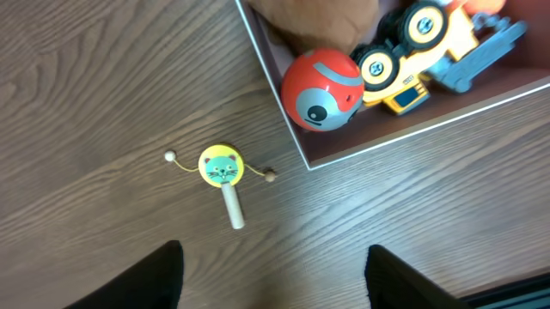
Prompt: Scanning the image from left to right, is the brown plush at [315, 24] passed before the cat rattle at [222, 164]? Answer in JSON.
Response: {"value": "no"}

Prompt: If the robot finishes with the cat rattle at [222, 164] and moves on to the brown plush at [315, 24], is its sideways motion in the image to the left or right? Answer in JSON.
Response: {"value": "right"}

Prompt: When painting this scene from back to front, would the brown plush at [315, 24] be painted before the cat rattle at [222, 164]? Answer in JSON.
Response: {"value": "no"}

